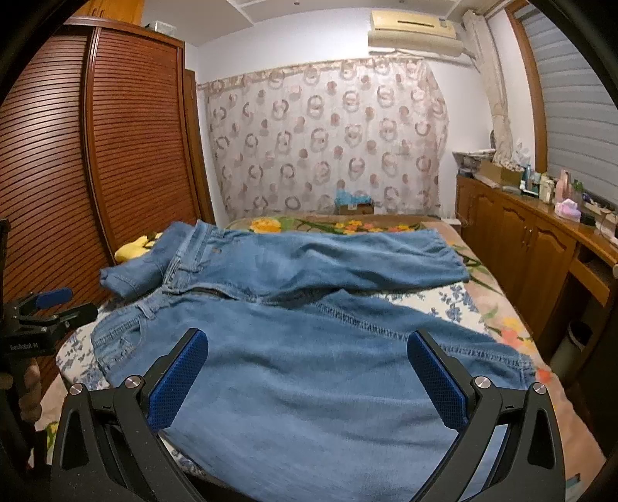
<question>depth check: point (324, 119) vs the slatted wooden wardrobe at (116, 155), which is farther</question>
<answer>point (324, 119)</answer>
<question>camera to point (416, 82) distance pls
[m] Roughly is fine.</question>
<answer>1.5</answer>
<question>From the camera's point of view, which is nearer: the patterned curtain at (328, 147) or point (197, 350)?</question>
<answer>point (197, 350)</answer>
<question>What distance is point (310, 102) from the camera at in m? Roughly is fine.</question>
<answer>1.7</answer>
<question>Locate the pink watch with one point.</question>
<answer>Not in this picture.</answer>
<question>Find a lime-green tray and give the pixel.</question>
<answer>Not in view.</answer>
